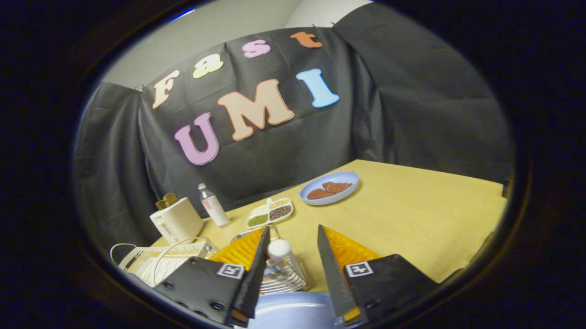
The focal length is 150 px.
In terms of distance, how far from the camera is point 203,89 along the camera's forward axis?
0.66 meters

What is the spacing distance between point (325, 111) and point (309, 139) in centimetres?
20.0

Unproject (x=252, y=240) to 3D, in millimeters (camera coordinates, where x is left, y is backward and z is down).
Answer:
(40, -117, 72)

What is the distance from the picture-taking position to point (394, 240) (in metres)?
0.18

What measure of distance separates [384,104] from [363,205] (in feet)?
2.56

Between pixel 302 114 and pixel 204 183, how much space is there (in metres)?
0.74

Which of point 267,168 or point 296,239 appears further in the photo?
point 267,168

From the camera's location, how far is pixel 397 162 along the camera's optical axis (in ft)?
2.61

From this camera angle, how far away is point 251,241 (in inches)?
4.48

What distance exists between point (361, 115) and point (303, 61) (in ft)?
1.77

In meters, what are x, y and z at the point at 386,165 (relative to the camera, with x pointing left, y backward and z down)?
(-0.346, -0.507, -0.021)

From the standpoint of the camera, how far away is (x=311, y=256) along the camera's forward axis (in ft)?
0.72

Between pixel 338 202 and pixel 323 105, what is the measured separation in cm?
62.3

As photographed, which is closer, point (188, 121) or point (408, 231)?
point (408, 231)

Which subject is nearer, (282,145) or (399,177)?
(399,177)

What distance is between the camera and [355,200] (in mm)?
360

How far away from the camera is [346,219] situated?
0.29 metres

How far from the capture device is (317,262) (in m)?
0.20

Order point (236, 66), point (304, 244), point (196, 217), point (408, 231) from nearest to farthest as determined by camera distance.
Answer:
point (408, 231) → point (304, 244) → point (196, 217) → point (236, 66)

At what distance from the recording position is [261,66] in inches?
26.55

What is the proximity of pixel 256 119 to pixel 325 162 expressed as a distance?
1.520ft

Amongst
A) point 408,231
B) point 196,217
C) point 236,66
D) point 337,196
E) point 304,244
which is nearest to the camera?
point 408,231

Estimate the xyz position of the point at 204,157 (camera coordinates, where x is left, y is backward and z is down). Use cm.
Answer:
(54.6, -76.2, -8.8)
